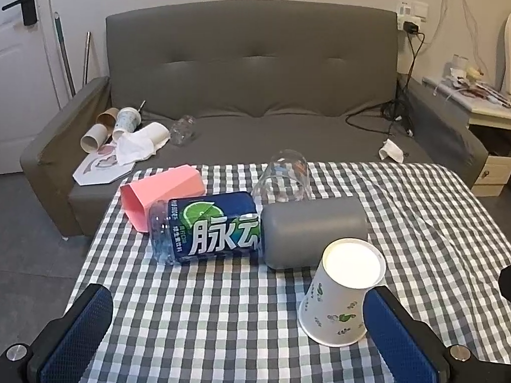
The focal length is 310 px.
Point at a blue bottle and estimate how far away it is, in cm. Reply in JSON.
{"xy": [191, 229], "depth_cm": 30.2}
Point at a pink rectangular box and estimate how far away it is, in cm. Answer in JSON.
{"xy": [183, 181], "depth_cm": 38.2}
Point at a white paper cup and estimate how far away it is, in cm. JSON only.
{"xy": [352, 267], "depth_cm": 22.6}
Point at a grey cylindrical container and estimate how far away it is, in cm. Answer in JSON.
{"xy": [297, 229], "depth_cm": 29.2}
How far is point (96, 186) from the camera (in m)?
0.840
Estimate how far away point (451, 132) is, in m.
0.797
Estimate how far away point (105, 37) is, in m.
1.100
